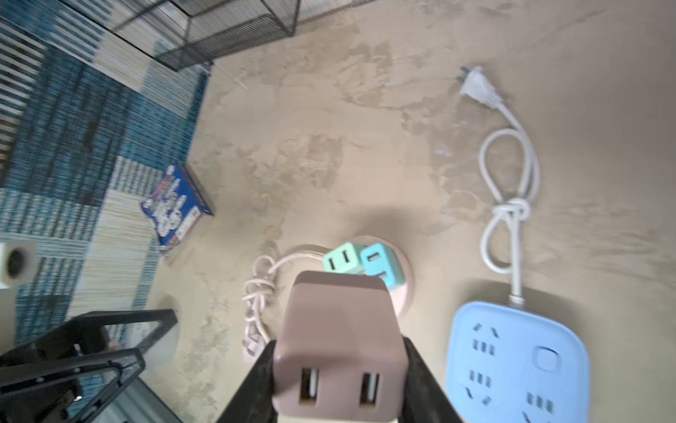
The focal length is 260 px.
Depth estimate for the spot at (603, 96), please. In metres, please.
0.250 m.
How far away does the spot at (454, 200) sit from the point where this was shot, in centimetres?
The depth is 29.6 cm.
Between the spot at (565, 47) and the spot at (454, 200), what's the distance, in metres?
Around 0.187 m, point to point.
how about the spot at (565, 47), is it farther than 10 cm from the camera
Yes.
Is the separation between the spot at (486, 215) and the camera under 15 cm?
No.
